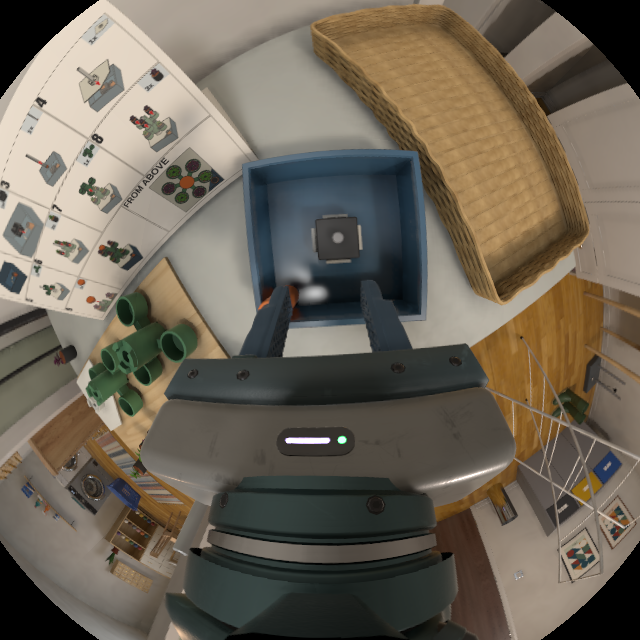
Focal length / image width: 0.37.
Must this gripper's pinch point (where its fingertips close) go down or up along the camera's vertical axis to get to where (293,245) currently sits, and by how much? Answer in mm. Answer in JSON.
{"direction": "up", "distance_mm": 72}

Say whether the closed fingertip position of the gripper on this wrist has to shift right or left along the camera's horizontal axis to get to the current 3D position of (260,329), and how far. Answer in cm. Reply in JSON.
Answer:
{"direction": "left", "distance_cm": 3.4}

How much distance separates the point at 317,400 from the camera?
0.207 ft

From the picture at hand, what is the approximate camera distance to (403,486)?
0.134ft

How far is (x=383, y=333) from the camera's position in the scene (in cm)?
10.6

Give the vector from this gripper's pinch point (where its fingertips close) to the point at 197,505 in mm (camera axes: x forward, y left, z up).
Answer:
(5, 133, -213)

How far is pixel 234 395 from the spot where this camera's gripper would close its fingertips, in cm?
10.9

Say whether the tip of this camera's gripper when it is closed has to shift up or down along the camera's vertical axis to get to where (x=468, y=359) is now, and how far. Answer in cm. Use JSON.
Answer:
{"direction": "down", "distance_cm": 3.1}

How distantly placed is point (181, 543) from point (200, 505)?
2.07 inches

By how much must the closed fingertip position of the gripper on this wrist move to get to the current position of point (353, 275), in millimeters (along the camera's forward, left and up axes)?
(112, -36, 36)

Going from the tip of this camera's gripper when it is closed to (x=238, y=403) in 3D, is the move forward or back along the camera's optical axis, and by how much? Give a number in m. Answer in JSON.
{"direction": "back", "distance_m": 0.097}

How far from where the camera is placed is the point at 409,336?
1.006 feet

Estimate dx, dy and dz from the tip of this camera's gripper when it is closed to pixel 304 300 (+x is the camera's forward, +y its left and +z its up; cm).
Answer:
(12.5, 2.3, 0.7)

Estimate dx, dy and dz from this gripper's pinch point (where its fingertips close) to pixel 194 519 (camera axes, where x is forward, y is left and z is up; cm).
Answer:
(-1.1, 13.1, -22.0)

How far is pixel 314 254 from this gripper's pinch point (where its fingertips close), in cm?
12.4

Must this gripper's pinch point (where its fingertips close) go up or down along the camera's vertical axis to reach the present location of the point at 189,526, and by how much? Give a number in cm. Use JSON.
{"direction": "down", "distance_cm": 22.2}

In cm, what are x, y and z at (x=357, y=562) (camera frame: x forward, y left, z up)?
(2.4, -0.6, -4.1)

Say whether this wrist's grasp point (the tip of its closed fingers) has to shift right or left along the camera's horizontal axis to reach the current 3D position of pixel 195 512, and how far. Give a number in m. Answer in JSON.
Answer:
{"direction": "left", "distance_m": 0.133}
